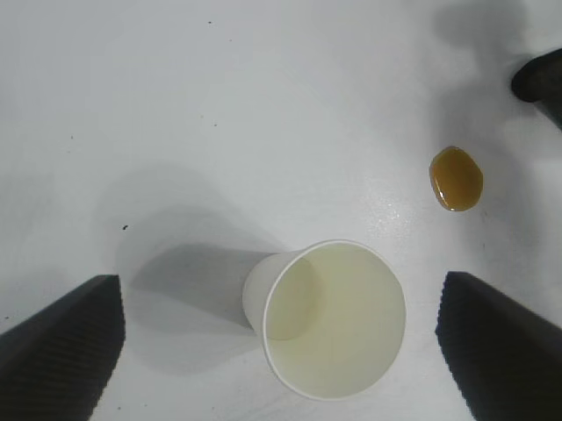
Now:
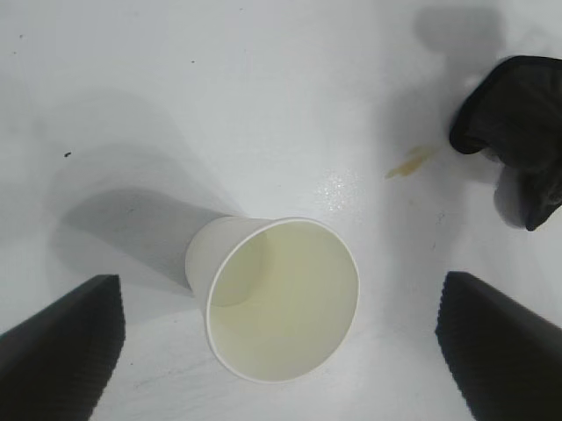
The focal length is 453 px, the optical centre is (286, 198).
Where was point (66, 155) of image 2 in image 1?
[124, 228]
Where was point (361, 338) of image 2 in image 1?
[430, 351]
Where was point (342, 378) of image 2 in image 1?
[419, 395]
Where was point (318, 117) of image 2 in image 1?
[338, 147]
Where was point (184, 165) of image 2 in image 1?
[226, 216]
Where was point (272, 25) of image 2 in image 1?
[279, 77]
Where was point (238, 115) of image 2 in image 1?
[265, 161]
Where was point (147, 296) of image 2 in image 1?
[215, 342]
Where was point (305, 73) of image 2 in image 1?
[318, 111]
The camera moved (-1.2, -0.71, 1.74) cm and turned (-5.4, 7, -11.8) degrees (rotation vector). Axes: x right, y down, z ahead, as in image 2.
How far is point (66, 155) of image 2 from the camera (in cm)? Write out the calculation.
In image 1: (124, 228)
Lens distortion: small
Corrected for the turn = (124, 228) rotated by (5.4, -7, 11.8) degrees = (60, 144)
Shift in y = 144 - 155 = -11 px
Pixels from centre = 144 - 198 = -54 px
Depth = (focal length * move down - pixels from centre * move ahead) / shift = (453 * (-0.71) - (-54) * 1.74) / (-11) = (-321.63 - (-93.96)) / (-11) = -227.67 / (-11) = 20.7 cm
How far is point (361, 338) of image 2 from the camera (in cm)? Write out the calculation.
In image 1: (430, 351)
Lens distortion: small
Corrected for the turn = (430, 351) rotated by (5.4, -7, 11.8) degrees = (340, 321)
Shift in x = 340 - 361 = -21 px
Pixels from centre = 340 - 286 = 54 px
Depth = (focal length * move right - pixels from centre * move ahead) / shift = (453 * (-1.2) - 54 * 1.74) / (-21) = (-543.6 - 93.96) / (-21) = -637.56 / (-21) = 30.4 cm
